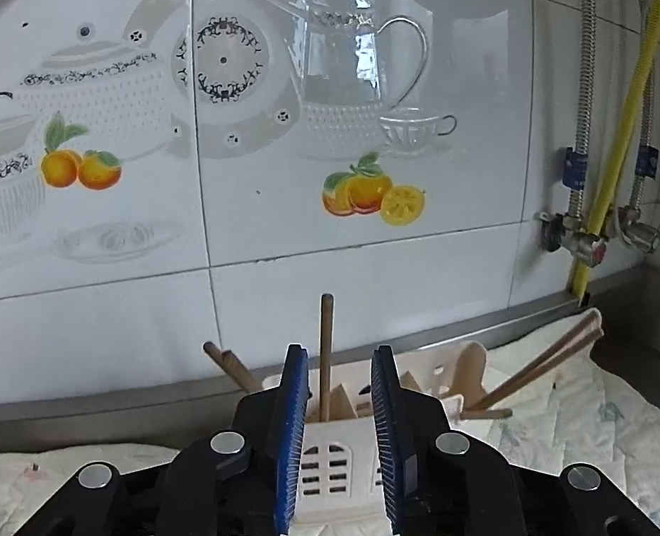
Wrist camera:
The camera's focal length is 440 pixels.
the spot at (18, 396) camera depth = 32.6 cm
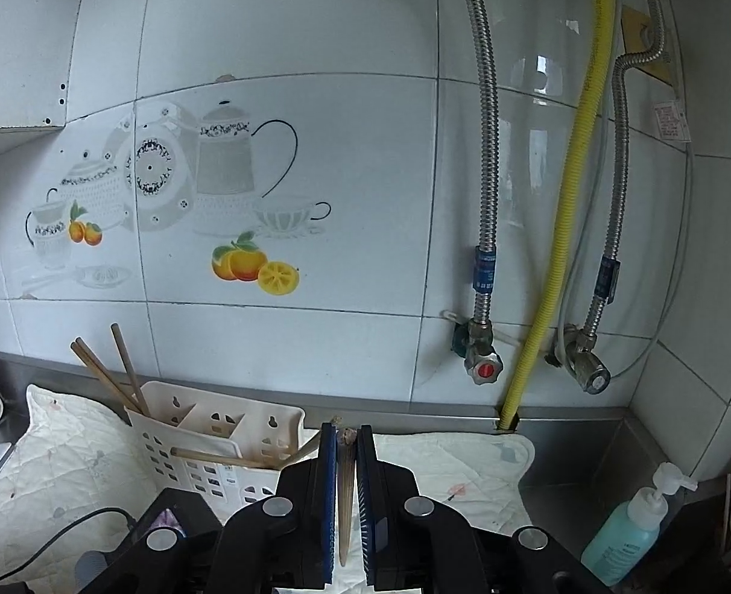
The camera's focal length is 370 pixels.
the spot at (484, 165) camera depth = 30.5 cm
